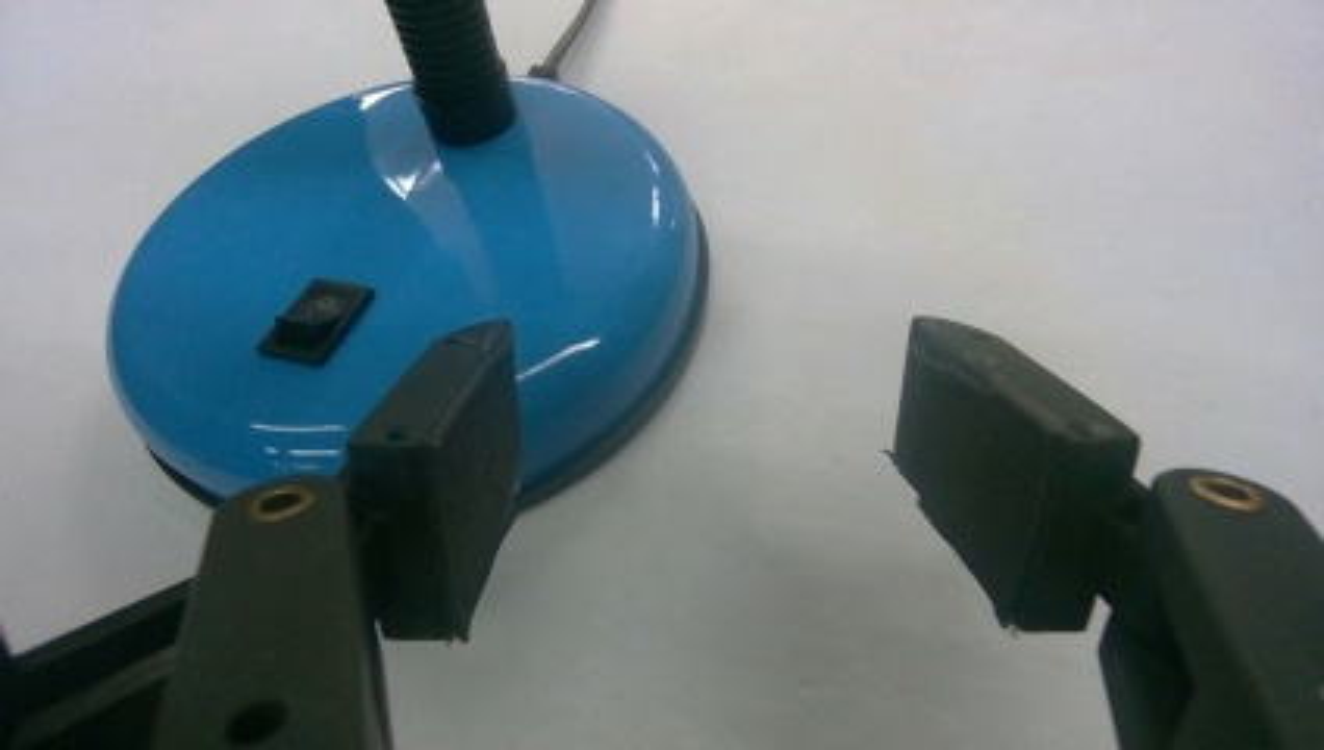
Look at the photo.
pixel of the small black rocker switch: column 320, row 323
